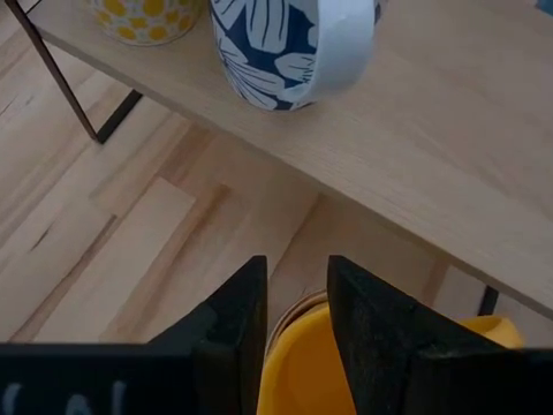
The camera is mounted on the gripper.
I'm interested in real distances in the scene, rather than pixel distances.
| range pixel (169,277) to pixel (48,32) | 19.5 centimetres |
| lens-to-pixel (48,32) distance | 21.5 centimetres |
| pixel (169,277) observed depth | 31.5 centimetres |
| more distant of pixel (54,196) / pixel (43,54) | Pixel (54,196) |
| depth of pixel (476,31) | 25.9 centimetres |
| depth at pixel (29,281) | 29.7 centimetres |
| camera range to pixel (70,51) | 22.1 centimetres |
